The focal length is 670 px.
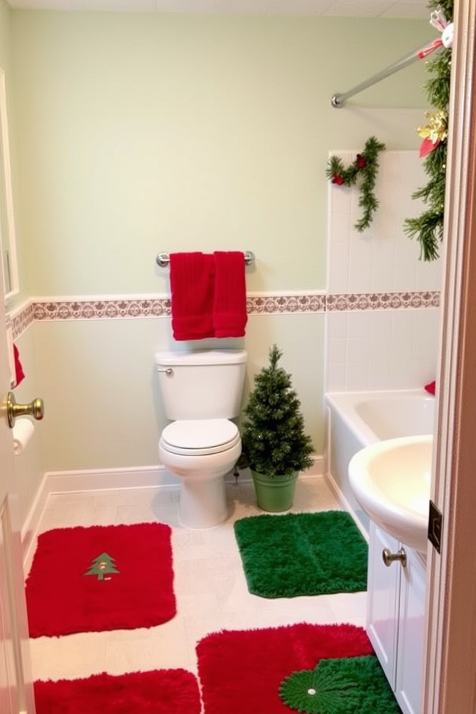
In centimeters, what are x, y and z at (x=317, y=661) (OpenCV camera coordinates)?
(26, 98, 213)

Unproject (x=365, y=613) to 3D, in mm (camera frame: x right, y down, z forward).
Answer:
(456, 919, 2383)

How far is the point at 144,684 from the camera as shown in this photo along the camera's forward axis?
80.6 inches

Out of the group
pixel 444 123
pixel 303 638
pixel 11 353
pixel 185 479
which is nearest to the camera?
pixel 444 123

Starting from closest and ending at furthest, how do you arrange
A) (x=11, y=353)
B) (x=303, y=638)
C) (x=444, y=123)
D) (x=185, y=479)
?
(x=444, y=123) < (x=11, y=353) < (x=303, y=638) < (x=185, y=479)

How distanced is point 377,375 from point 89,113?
1.90m

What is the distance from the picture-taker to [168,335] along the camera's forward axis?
10.8ft

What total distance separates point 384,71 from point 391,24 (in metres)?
0.68

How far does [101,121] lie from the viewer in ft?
10.1

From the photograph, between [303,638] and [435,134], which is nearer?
[435,134]

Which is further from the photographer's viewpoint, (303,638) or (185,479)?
(185,479)

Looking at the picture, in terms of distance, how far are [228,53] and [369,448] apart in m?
2.06

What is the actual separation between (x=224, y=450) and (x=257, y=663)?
958 millimetres

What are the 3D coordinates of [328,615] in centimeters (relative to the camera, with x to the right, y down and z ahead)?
(33, 93, 238)

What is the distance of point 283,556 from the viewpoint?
108 inches

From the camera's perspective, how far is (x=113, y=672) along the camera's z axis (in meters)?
2.11

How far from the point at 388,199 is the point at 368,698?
2.25 metres

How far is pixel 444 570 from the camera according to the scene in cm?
100

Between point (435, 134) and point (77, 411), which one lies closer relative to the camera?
point (435, 134)

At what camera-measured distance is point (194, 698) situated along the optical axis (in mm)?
1981

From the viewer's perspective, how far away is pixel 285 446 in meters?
3.06

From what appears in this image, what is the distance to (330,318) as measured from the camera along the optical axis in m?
3.37

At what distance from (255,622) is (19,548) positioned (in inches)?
45.8
